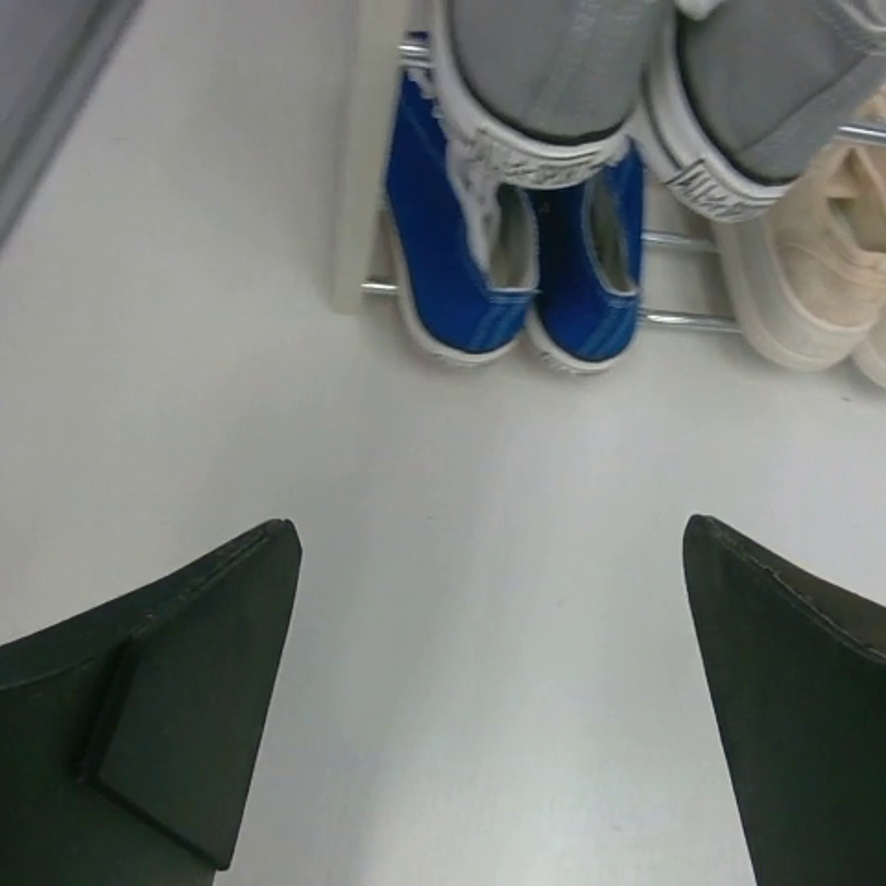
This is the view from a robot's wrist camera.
[request] Which lateral direction in the image, right or left, should the beige sneaker at column 816, row 266 be shifted to align with the gripper?
[reply] Left
[request] To be at the grey sneaker at column 752, row 87, must the beige sneaker at column 816, row 266 go farther from the camera or closer to it?
[reply] Closer
[request] Do the jaws appear to the right of the grey sneaker at column 752, row 87? Return a boolean.
[reply] False
